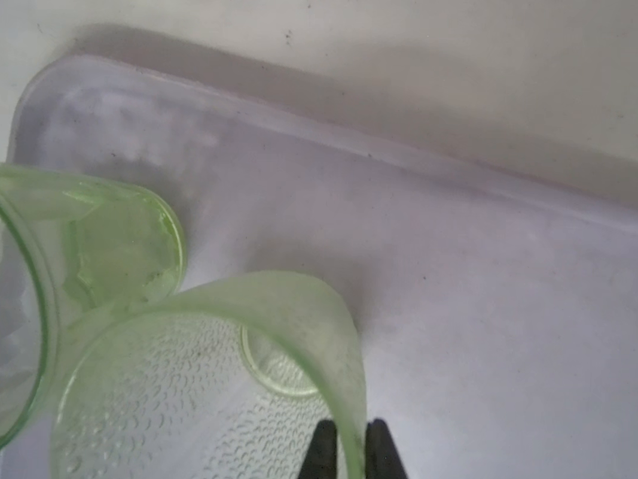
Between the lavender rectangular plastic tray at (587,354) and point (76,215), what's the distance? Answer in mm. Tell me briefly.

176 mm or so.

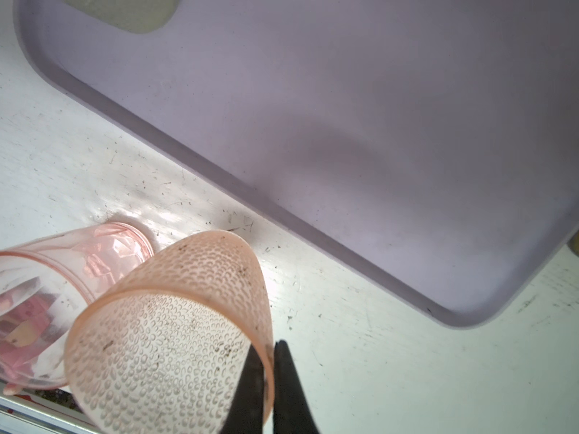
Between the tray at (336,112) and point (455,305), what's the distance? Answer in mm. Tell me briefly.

172 mm or so.

